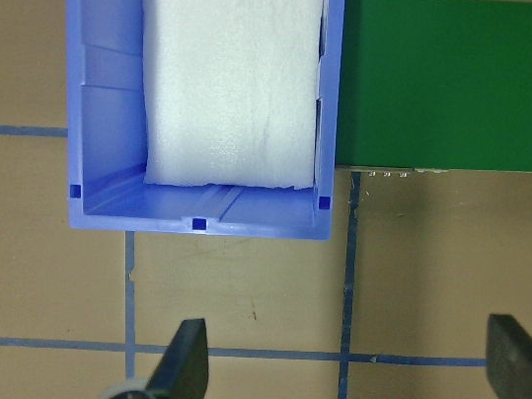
Tell me the up/down offset of the green conveyor belt at (455,83) relative to the end effector's line of sight in the wrist image. I need it in mm. A rough figure will do. Don't use digits.
up: one hundred millimetres
distance from camera to the green conveyor belt at (455,83) in mm? A rough figure will do. Don't use digits.
four hundred three millimetres
How far left or right should I steer the arm to line up with the green conveyor belt at (455,83) in mm? A rough figure will do. Don't use digits.
right: one hundred sixteen millimetres
